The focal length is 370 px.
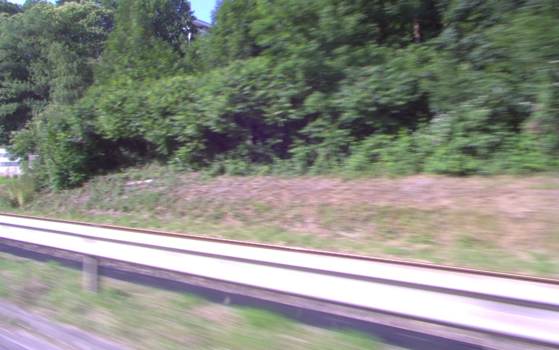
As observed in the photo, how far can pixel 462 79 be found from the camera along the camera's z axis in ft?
37.6

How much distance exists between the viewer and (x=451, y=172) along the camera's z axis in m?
11.8

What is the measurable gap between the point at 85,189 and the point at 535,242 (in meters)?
20.1

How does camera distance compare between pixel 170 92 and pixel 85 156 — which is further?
pixel 85 156

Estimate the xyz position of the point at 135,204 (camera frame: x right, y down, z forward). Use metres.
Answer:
(-6.55, 1.29, 16.74)

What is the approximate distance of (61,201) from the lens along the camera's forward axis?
1972cm

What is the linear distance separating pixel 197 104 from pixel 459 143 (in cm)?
1094

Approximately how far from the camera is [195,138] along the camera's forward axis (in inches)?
682

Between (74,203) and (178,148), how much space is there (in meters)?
6.21

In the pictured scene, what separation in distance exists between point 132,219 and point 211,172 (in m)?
3.99

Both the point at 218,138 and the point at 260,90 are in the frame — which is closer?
the point at 260,90

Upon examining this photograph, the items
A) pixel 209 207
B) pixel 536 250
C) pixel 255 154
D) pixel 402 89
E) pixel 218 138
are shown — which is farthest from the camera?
pixel 218 138

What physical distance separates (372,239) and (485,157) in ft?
15.8

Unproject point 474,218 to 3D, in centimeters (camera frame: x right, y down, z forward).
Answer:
(521, 112, 981)

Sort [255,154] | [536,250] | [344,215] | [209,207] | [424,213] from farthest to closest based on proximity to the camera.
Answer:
[255,154]
[209,207]
[344,215]
[424,213]
[536,250]

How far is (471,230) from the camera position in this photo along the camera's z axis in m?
9.60

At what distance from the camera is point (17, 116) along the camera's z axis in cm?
6597

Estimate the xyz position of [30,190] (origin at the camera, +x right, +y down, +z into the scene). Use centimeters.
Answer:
(-1436, 86, 2119)

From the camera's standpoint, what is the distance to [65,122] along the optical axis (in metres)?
20.4

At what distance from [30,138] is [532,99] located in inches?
1139

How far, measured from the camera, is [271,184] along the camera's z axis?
47.5 feet

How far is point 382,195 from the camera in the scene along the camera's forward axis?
11.8 metres

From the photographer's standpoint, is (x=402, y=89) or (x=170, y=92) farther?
(x=170, y=92)
